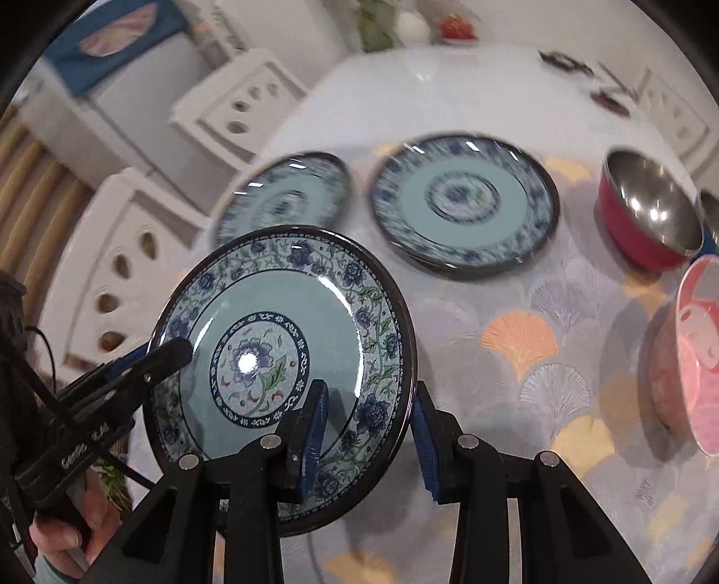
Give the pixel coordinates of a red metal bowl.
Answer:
[647,216]

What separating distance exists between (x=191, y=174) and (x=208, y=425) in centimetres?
99.8

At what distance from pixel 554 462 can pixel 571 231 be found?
8.31 inches

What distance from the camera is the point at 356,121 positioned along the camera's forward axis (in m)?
0.341

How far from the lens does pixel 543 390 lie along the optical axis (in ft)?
0.502

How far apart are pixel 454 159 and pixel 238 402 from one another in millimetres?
284

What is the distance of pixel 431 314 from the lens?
0.643ft

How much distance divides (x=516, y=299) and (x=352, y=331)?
0.416ft

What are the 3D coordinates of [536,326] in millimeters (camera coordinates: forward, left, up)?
(169, -124, -5)

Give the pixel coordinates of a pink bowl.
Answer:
(688,360)

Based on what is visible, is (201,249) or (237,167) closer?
(201,249)

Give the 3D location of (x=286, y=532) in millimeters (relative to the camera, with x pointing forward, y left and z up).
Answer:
(91, 33, -92)

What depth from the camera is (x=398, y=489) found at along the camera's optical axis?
159mm

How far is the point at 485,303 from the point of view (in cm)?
18.6

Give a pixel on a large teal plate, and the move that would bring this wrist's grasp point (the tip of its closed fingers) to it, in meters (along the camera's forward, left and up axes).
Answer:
[465, 202], offset (0.090, -0.092, 0.140)

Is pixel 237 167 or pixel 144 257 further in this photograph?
pixel 237 167

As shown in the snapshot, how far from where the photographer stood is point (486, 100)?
291mm

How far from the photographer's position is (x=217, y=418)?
137 millimetres

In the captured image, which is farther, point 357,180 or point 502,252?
point 357,180

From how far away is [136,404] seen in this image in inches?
4.31
